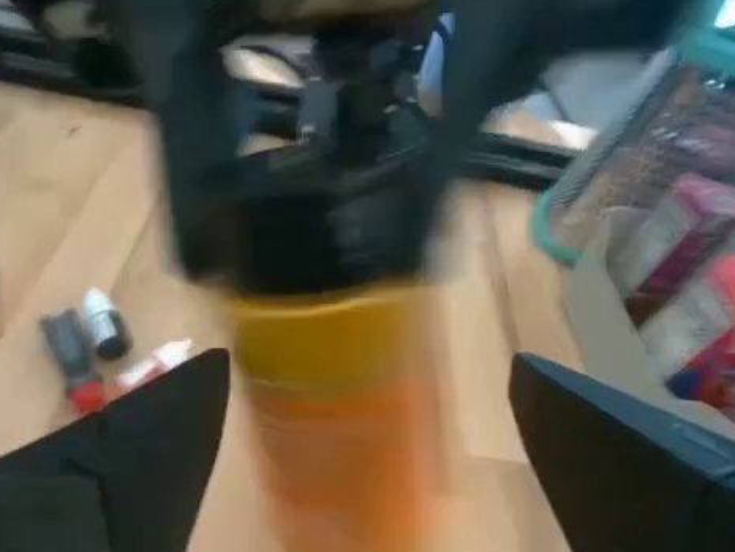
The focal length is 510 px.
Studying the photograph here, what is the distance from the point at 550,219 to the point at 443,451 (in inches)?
10.47

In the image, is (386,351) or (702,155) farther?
(702,155)

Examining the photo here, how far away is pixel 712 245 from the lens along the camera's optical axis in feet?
1.132

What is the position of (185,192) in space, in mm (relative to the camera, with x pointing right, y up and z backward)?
(-39, 18, -108)

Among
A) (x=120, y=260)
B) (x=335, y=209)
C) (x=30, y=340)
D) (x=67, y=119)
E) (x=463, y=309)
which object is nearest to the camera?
(x=335, y=209)

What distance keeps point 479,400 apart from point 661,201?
0.192 m

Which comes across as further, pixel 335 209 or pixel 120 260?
pixel 120 260

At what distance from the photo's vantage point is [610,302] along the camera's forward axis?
1.188 ft

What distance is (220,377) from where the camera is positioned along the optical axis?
0.320ft

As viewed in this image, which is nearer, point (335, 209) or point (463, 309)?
point (335, 209)

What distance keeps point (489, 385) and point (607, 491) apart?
0.909ft

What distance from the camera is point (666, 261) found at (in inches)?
14.15

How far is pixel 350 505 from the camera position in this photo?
117 mm

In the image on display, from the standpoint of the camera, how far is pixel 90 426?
0.220 feet

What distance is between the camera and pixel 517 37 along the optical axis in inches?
4.85

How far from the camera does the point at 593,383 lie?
0.089 m

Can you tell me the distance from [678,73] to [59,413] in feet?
1.494

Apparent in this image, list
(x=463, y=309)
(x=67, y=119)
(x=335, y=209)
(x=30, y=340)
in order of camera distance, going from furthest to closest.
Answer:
(x=67, y=119) → (x=463, y=309) → (x=30, y=340) → (x=335, y=209)

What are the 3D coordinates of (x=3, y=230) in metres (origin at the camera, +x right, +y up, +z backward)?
(-0.249, 0.031, -0.332)

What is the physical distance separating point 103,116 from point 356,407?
45.3 cm

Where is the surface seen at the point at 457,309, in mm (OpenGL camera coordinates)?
(67, -25, -392)

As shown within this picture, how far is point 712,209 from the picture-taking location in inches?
13.27
